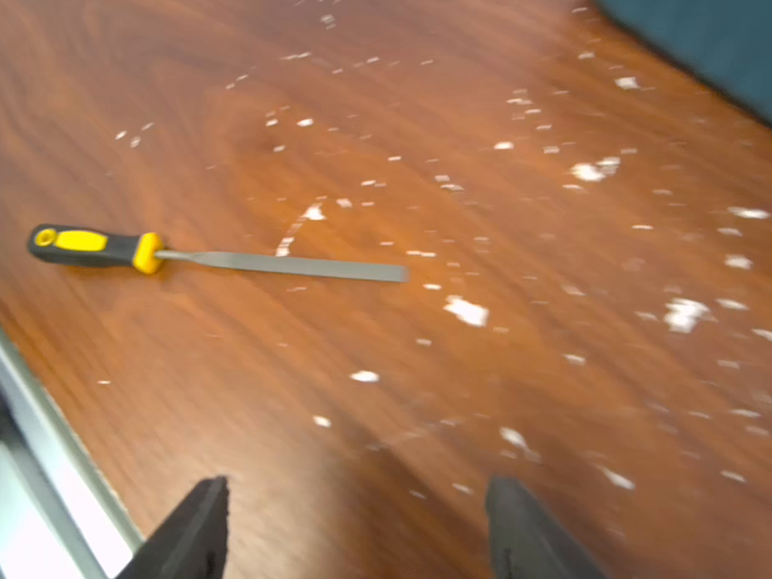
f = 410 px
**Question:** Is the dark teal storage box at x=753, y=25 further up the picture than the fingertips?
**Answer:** Yes

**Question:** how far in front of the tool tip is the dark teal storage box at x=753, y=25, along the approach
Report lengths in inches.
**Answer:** Approximately 5.2 in

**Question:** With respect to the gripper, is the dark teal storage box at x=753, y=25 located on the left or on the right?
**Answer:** Right

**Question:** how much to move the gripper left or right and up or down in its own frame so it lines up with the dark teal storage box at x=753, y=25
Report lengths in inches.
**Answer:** Right by 6.8 in, up by 3.8 in

